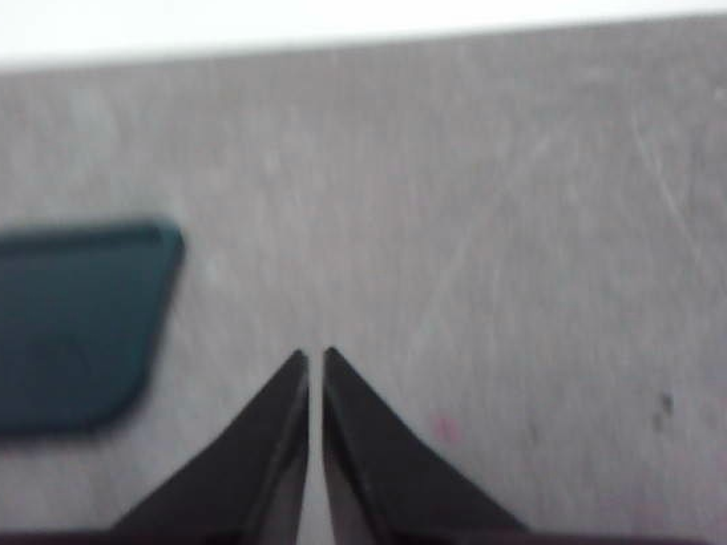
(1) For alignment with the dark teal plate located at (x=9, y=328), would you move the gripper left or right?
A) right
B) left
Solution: B
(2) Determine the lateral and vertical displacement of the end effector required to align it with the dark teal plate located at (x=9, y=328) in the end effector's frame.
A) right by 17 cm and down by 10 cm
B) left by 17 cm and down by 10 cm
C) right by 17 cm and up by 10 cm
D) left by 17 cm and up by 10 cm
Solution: B
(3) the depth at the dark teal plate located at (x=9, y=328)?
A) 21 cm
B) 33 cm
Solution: B
